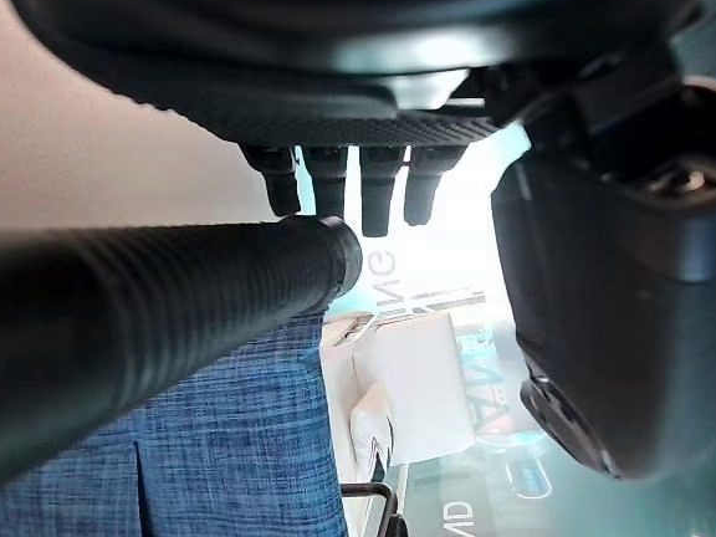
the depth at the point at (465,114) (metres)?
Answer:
0.066 m
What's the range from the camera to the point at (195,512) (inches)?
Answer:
7.1 in
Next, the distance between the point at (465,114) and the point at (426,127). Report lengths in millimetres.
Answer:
8 mm
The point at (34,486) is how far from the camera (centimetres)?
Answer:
21.0 cm
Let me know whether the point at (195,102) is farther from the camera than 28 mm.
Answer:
yes
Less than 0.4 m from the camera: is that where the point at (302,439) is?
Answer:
yes
